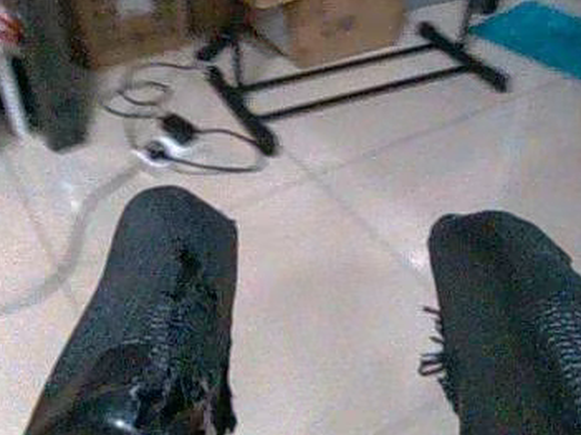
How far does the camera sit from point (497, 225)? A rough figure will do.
It's 8 centimeters away.

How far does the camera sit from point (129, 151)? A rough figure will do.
It's 139 centimeters away.

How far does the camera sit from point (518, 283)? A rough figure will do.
It's 7 centimeters away.

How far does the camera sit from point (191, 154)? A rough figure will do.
It's 136 centimeters away.

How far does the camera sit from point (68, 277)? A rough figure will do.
It's 114 centimeters away.

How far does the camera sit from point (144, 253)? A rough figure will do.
It's 8 centimeters away.

